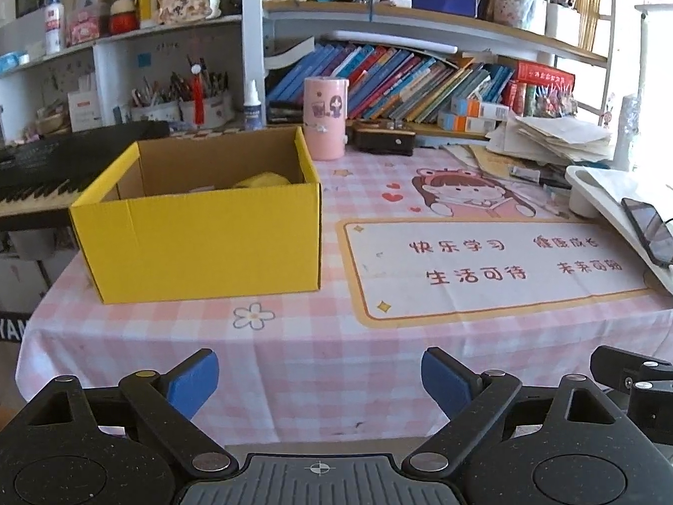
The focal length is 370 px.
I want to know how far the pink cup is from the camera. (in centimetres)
63.3 cm
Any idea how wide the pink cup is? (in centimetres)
7.9 cm
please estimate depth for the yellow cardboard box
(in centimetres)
31.7 cm
